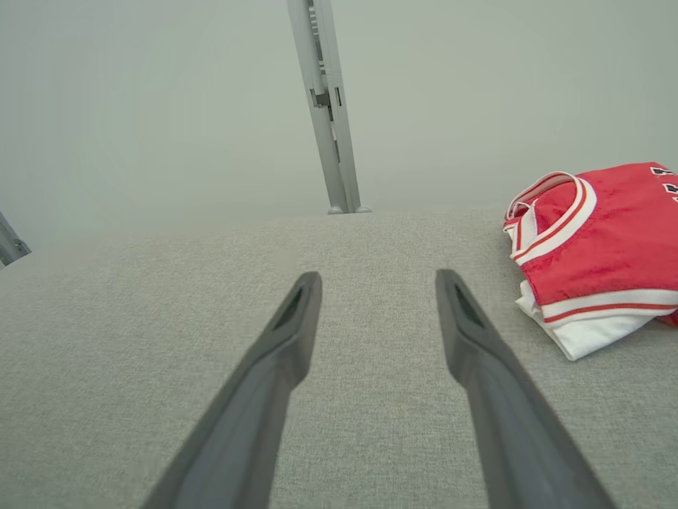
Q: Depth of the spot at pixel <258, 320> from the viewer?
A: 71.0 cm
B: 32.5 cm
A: B: 32.5 cm
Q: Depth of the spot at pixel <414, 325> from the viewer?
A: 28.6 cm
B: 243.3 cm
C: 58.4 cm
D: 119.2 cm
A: A: 28.6 cm
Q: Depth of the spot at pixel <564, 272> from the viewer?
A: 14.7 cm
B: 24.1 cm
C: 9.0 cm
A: B: 24.1 cm
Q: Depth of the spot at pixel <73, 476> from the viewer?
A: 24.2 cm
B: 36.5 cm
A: A: 24.2 cm
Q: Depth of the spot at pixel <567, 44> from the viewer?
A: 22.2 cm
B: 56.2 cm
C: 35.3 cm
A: B: 56.2 cm
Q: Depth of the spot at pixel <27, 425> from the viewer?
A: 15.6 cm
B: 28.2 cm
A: B: 28.2 cm
